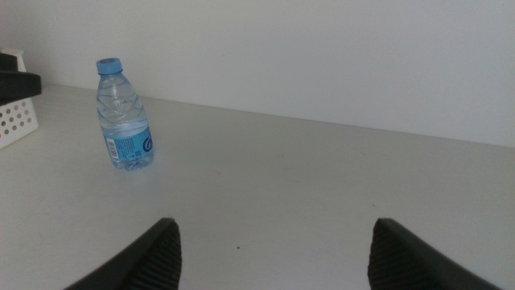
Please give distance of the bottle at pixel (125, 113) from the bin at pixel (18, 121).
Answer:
0.270 metres
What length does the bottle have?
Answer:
0.166 metres
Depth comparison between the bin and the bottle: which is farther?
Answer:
the bin
